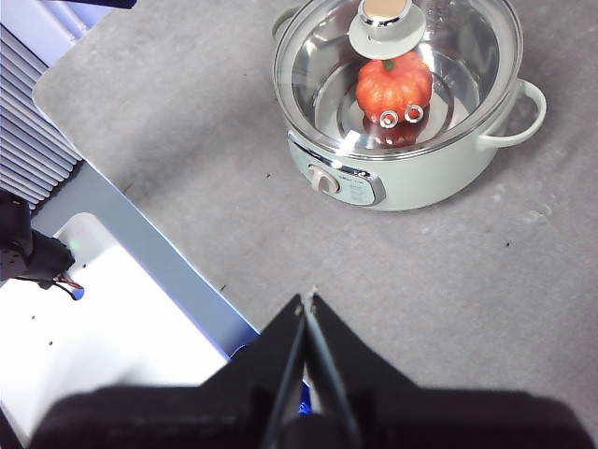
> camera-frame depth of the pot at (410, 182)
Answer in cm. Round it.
~41 cm
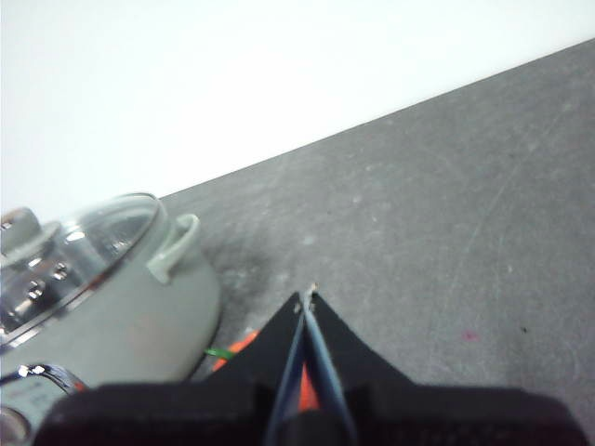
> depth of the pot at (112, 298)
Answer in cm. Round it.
~33 cm
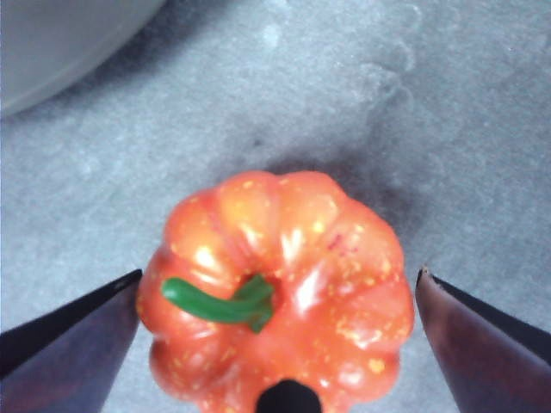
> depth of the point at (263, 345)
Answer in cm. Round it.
~9 cm
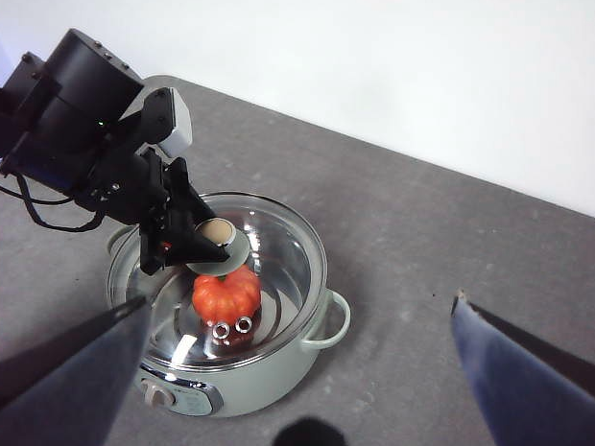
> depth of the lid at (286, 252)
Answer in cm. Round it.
~56 cm
